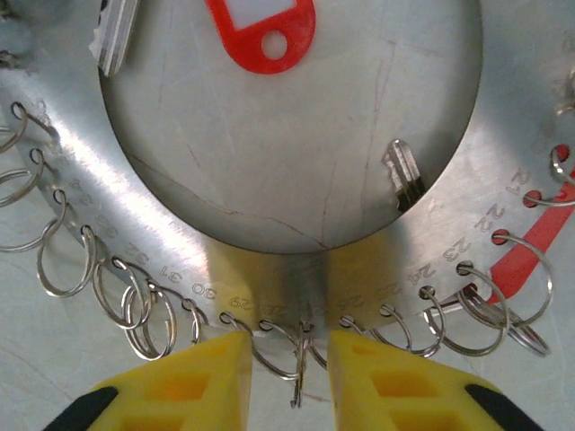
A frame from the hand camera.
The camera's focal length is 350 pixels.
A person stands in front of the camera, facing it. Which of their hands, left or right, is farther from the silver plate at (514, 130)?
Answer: right
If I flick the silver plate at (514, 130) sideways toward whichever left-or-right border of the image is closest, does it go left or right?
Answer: right
